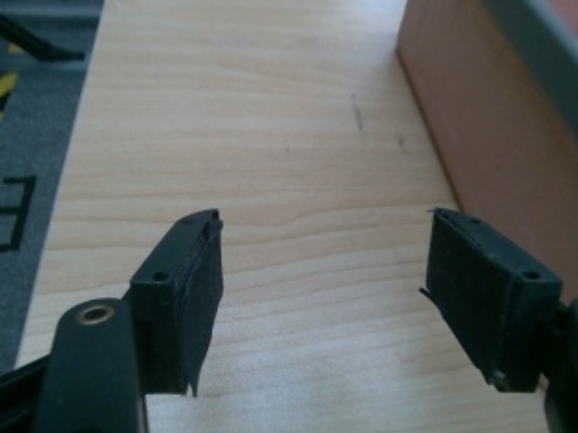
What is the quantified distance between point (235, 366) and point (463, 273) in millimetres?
91

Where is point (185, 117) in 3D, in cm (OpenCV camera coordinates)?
(-5.5, -5.3, 21.1)

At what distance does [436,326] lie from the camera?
160 millimetres

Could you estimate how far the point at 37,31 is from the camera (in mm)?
1268

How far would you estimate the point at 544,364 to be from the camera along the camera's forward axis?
0.232 ft

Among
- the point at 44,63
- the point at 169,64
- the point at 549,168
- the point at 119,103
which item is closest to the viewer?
the point at 549,168

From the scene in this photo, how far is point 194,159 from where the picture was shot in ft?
0.641

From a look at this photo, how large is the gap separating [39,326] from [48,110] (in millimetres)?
1225

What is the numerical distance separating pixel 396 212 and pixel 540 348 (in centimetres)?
12.1

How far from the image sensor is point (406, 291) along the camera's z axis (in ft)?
0.548

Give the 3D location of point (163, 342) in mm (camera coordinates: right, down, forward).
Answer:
(-22, 23, 71)

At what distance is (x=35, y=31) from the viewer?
1267 millimetres

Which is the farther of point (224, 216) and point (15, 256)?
point (15, 256)

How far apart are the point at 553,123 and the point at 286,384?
0.429 ft

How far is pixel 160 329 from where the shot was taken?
0.070 m

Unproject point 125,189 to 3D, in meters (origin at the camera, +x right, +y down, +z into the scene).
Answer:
(-0.075, -0.013, 0.182)

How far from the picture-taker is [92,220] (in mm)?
172

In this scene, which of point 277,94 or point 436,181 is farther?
point 277,94

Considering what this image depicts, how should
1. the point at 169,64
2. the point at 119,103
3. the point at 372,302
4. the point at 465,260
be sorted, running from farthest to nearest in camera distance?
1. the point at 169,64
2. the point at 119,103
3. the point at 372,302
4. the point at 465,260

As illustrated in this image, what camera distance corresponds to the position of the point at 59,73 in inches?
48.49

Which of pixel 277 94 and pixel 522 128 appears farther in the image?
pixel 277 94

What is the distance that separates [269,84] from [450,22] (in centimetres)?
10.0

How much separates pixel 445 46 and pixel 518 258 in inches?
6.32
